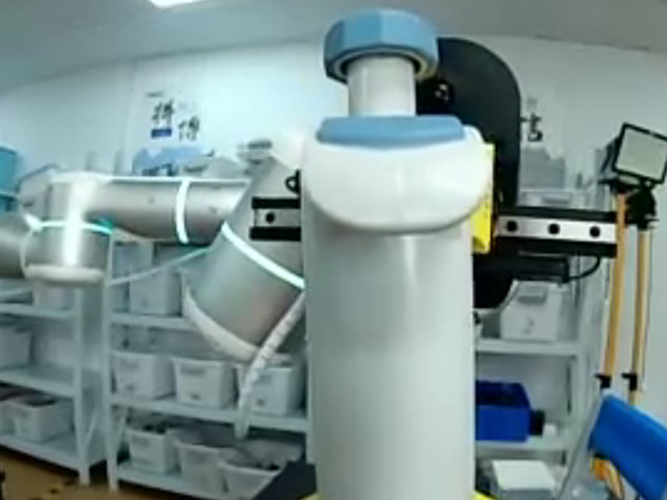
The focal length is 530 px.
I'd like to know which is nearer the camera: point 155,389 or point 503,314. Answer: point 503,314
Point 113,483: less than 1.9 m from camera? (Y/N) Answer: N
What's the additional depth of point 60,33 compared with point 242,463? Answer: roughly 0.54 m
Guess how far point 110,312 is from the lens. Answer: roughly 2.57 m
